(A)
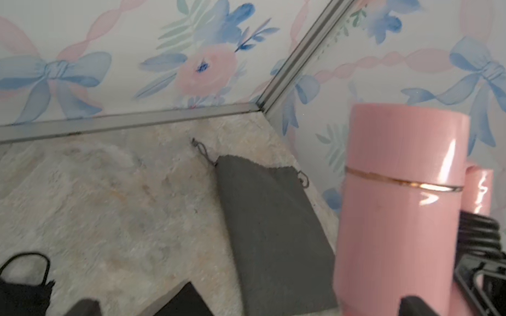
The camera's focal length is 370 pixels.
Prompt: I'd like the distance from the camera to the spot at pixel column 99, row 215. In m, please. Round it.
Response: 0.47 meters

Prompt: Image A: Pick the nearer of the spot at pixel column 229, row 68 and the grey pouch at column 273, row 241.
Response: The grey pouch at column 273, row 241

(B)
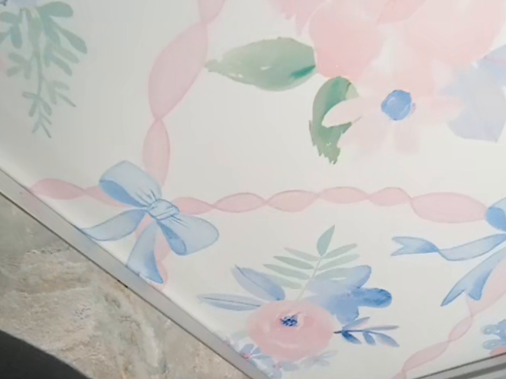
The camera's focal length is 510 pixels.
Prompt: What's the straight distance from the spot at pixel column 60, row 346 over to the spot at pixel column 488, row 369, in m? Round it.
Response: 0.61 meters

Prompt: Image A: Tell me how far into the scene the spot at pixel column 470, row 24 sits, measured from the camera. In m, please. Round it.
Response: 0.60 meters

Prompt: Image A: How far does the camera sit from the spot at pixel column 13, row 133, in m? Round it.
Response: 0.46 meters

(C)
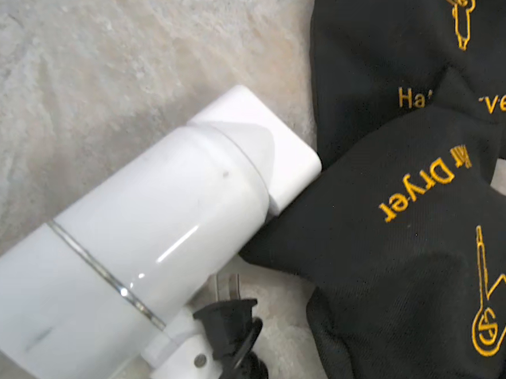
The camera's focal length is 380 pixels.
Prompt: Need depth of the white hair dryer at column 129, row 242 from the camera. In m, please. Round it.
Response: 0.18 meters

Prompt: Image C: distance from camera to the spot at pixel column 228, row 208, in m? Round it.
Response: 0.19 meters

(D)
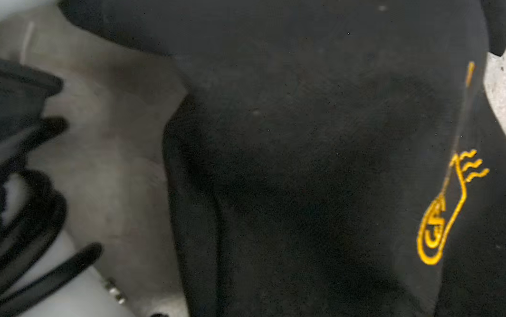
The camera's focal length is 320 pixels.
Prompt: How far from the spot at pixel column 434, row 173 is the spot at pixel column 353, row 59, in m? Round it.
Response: 0.04 meters

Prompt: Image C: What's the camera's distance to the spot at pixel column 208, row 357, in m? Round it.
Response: 0.19 meters

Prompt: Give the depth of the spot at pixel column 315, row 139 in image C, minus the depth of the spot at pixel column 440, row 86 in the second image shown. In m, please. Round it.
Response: -0.18 meters

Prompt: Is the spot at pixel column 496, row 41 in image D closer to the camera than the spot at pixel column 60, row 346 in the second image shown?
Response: Yes

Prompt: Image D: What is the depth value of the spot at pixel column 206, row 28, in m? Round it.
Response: 0.08 meters

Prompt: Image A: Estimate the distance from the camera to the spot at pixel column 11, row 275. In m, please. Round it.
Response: 0.38 meters

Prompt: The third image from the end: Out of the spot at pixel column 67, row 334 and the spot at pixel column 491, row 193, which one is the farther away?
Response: The spot at pixel column 491, row 193

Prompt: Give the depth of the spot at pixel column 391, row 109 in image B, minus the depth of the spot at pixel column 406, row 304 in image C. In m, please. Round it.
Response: 0.29 meters

